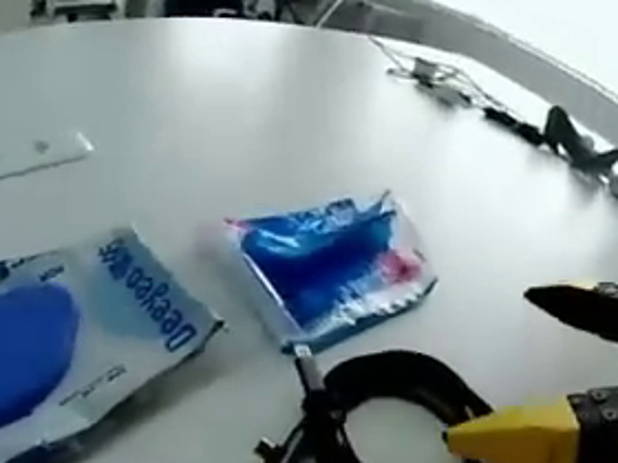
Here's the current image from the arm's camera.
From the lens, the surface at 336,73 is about 76.7 cm away.
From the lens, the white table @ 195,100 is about 50.8 cm away.
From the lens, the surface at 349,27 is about 204.2 cm away.
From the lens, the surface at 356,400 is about 22.3 cm away.
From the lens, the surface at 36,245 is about 25.7 cm away.
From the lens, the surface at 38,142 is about 36.2 cm away.
